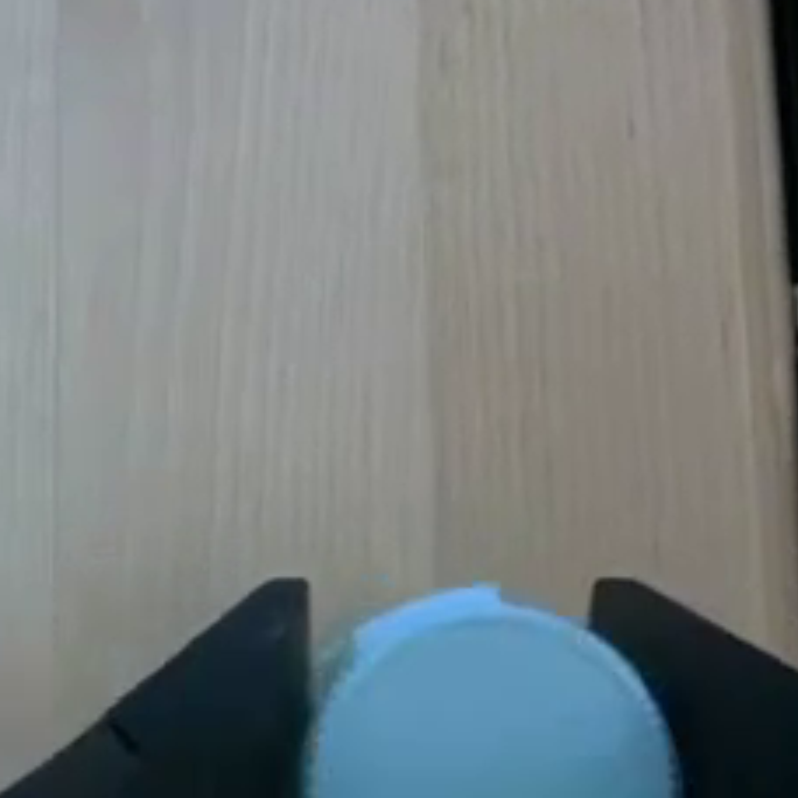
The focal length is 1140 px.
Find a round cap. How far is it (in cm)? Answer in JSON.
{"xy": [491, 750], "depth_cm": 7.9}
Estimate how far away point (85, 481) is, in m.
0.140
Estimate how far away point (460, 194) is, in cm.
14.9
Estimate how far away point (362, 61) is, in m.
0.150
